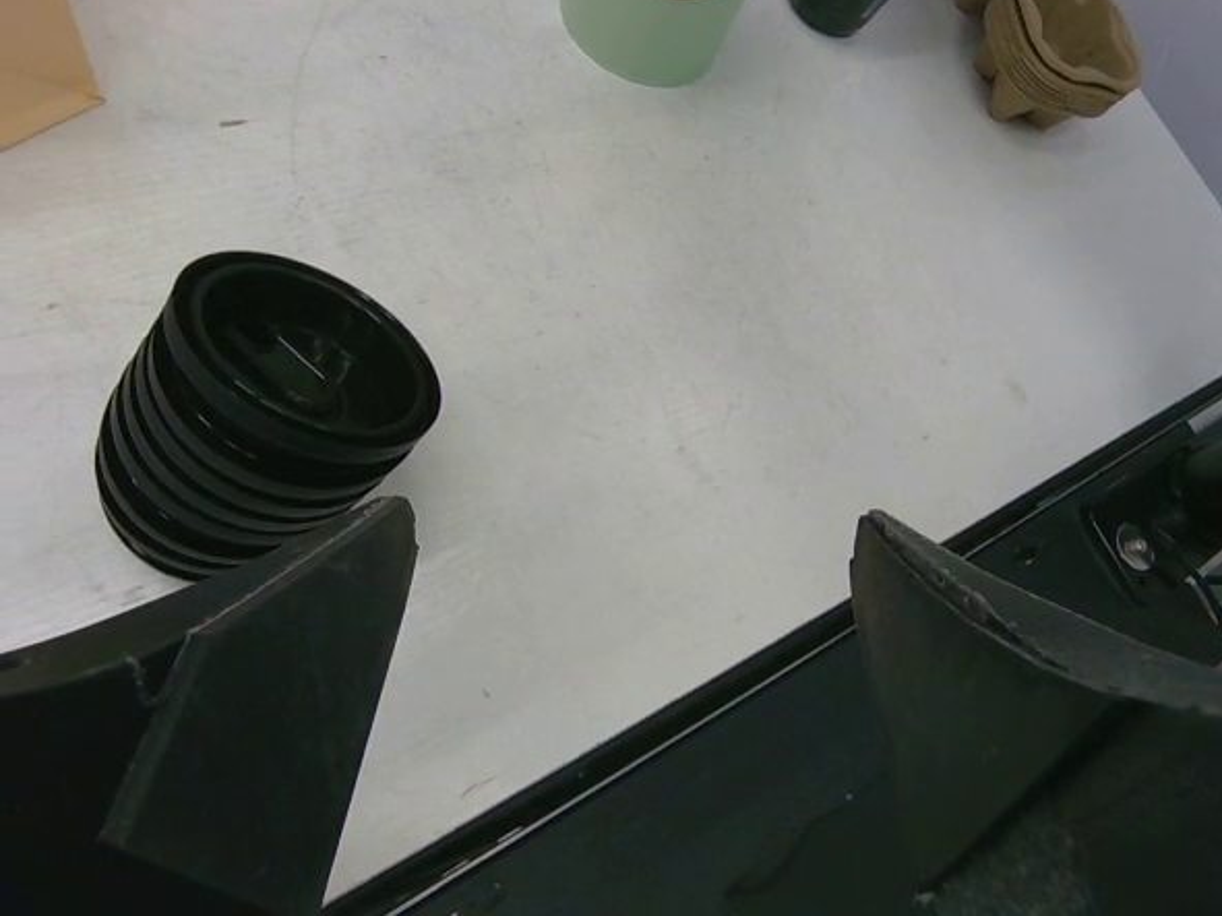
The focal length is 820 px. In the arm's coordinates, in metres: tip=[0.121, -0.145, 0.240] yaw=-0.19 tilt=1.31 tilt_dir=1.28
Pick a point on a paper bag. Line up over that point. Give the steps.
Paper bag: pixel (48, 83)
Going straight down, the gripper lands at: (462, 666)
Error right in the picture ≈ -0.206 m
Error up in the picture ≈ 0.231 m
Picture right, in the arm's axes = (cos(yaw), sin(yaw)) = (cos(-0.19), sin(-0.19)) = (0.982, -0.189)
Picture up, in the arm's axes = (-sin(yaw), cos(yaw)) = (0.189, 0.982)
Move = error right * picture right + error up * picture up = -0.206 * (0.982, -0.189) + 0.231 * (0.189, 0.982) = (-0.159, 0.266) m
Goal = tip + move = (0.121, -0.145) + (-0.159, 0.266) = (-0.038, 0.121) m
Length of the move = sqrt((-0.159)^2 + 0.266^2) = 0.310 m
Lined up to begin with (within 0.02 m)? 0.310 >= 0.02, so no
